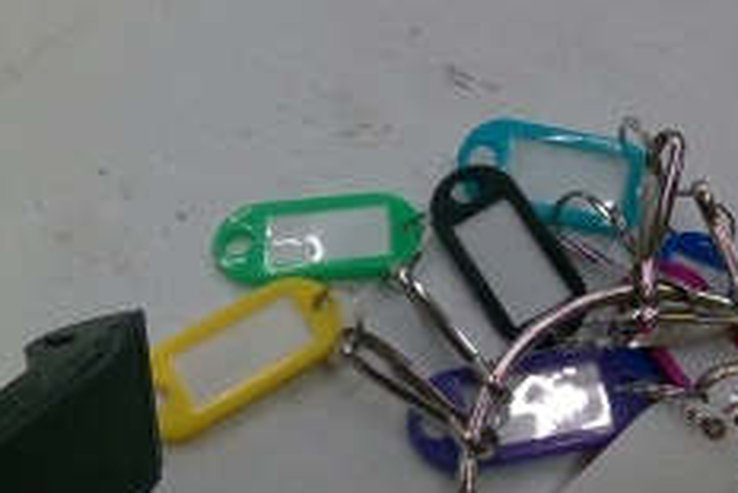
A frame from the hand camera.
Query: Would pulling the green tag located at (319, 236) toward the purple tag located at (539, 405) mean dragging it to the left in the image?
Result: no
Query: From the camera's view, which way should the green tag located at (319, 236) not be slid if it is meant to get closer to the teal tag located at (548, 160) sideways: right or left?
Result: left
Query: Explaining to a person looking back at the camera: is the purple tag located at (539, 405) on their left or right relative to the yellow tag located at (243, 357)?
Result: left
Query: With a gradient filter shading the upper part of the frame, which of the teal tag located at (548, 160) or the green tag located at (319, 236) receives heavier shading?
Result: the teal tag
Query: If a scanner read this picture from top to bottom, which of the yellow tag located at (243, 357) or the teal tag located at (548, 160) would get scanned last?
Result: the yellow tag
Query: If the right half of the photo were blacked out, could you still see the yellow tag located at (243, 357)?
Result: yes
